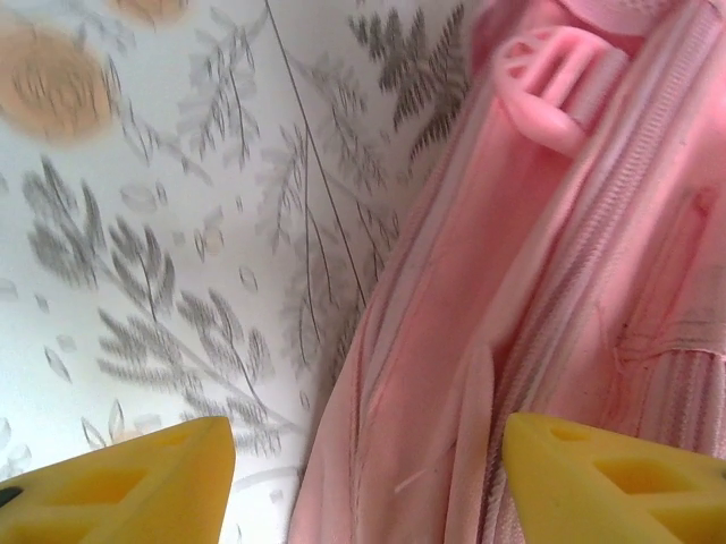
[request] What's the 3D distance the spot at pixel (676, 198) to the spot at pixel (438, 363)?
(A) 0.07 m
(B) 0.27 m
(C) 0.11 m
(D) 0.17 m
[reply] A
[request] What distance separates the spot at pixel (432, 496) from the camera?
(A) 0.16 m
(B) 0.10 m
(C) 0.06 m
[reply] B
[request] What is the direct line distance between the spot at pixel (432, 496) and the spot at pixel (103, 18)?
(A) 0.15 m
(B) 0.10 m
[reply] A
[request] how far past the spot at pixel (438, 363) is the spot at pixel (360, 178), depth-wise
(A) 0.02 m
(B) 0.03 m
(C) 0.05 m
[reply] C
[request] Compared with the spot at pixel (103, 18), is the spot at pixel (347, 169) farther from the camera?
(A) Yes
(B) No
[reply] A
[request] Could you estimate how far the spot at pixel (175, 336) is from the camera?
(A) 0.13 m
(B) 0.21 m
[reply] A
